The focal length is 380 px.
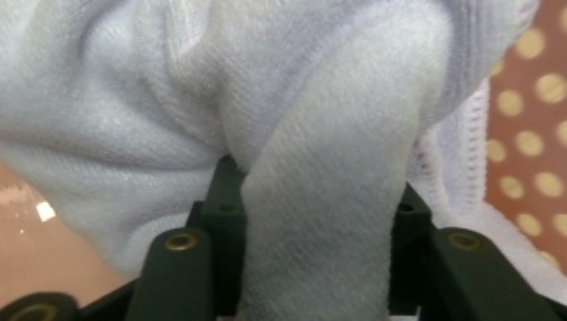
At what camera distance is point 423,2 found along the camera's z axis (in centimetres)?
7.2

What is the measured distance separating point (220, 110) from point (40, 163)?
0.052 meters

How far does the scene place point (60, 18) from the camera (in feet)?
0.271

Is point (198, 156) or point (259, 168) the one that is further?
point (198, 156)

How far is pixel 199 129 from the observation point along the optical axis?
95 mm

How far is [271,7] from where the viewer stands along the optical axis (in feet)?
0.240

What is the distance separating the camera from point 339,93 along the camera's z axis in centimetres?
7.1

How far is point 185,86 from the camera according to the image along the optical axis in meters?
0.086

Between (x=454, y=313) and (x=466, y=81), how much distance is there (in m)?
0.046

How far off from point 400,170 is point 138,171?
69 millimetres

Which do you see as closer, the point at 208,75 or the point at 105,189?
the point at 208,75

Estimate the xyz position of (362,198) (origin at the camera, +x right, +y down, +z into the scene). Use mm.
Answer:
(15, 7, 72)

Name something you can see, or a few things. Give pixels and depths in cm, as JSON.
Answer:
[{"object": "white towel", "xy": [157, 96], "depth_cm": 9.0}]

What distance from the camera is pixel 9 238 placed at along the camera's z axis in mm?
139

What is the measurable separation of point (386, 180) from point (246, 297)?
3.8 cm

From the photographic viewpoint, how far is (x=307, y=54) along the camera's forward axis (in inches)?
2.99

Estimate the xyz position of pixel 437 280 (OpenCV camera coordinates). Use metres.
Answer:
(0.027, 0.021, 0.069)
